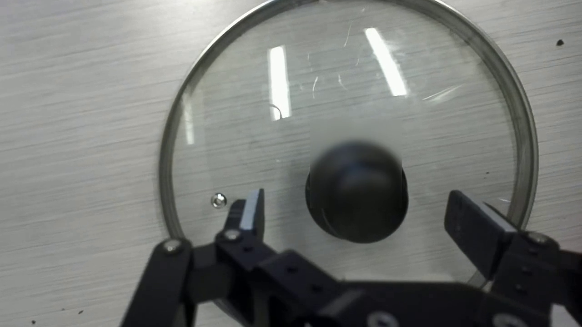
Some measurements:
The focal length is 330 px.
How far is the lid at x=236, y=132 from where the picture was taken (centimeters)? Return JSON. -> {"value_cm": 22}
